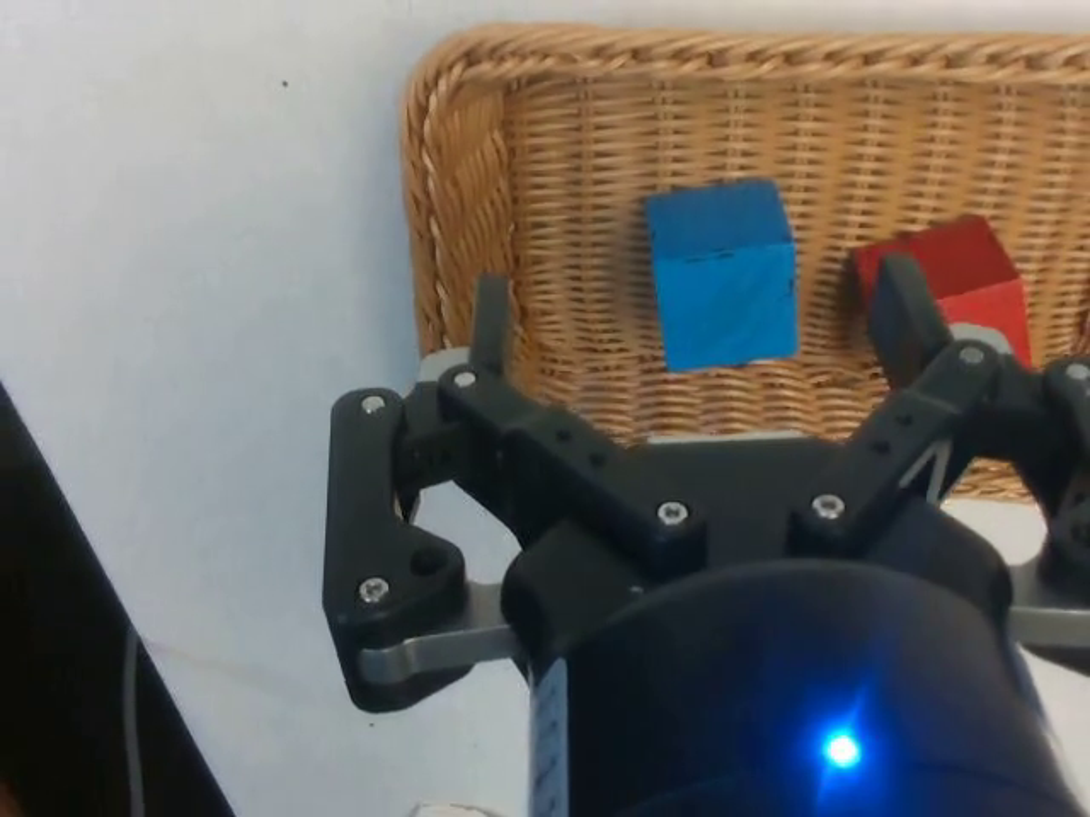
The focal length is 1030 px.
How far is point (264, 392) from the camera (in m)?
0.494
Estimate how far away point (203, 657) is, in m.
0.620
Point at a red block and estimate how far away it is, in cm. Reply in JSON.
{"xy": [975, 281], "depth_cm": 37.7}
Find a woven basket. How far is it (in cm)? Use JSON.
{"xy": [542, 128], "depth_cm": 39.0}
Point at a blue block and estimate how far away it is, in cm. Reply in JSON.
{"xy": [721, 239], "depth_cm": 36.8}
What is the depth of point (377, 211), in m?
0.433
